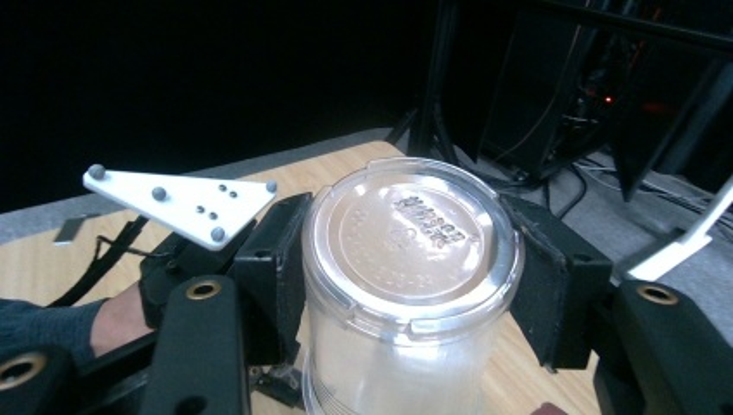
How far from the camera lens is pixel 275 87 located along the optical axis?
4.349 feet

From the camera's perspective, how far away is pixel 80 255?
45.6 centimetres

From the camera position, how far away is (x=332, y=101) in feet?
4.826

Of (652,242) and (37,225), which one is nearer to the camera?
(37,225)

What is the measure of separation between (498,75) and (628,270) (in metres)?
0.844

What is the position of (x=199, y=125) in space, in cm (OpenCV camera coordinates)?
(-56.3, -27.6, 126.8)

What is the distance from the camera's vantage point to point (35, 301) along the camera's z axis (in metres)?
0.402

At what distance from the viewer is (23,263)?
43.9 centimetres

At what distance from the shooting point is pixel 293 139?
1.479 metres

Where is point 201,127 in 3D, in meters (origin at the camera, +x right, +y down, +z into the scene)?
(-0.560, -0.272, 1.275)

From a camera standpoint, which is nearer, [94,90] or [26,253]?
[26,253]

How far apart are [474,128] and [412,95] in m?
0.299

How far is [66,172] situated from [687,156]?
2.494 metres

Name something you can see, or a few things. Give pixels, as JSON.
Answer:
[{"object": "single clear cup", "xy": [410, 234]}]

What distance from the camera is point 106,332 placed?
0.695ft

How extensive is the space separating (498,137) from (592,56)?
1.563ft

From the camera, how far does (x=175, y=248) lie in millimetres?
205

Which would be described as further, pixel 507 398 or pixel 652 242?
pixel 652 242
